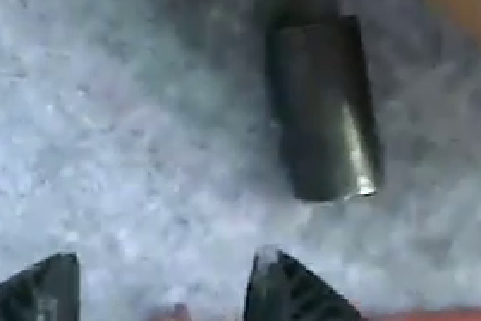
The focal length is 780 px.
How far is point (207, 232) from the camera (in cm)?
15.9
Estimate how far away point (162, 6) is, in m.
0.16
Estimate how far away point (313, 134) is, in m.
0.15
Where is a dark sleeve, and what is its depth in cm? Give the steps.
Location: (323, 107)
Edge pixels: (306, 20), (339, 198)
Apparent span = sqrt((339 - 306)^2 + (198 - 20)^2) = 181 px
Real span ≈ 3.5 cm
Distance = focal length * real span / apparent span = 780 * 3.5 / 181 = 15.1 cm
